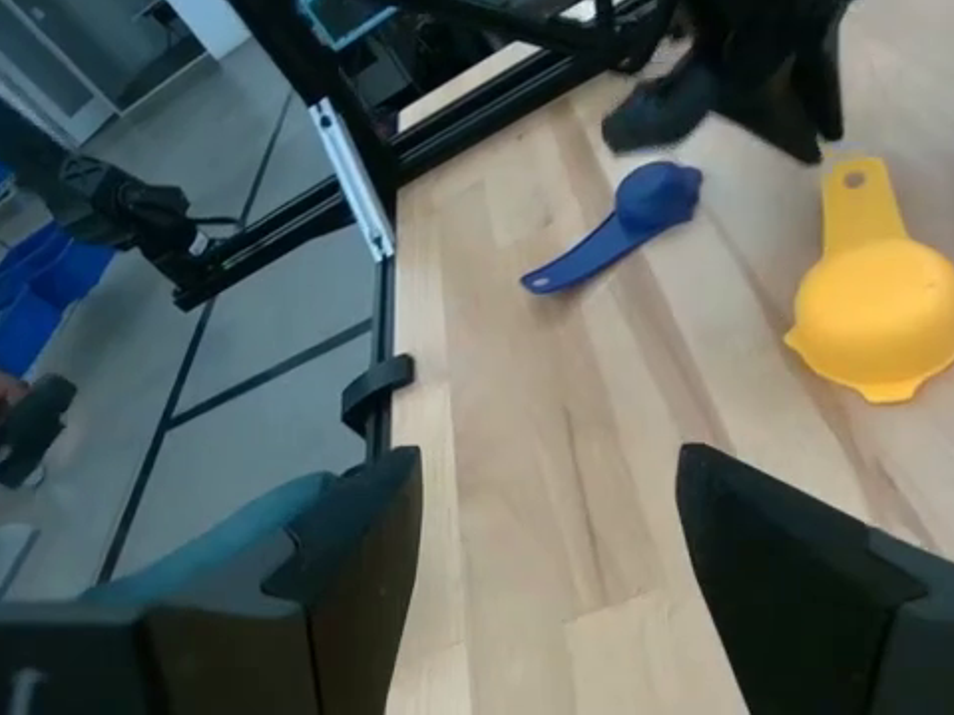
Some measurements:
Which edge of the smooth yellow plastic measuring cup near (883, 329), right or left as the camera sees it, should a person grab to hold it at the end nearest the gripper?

Left.

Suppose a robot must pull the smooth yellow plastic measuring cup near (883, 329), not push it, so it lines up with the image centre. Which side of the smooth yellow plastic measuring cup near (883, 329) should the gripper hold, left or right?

Left.

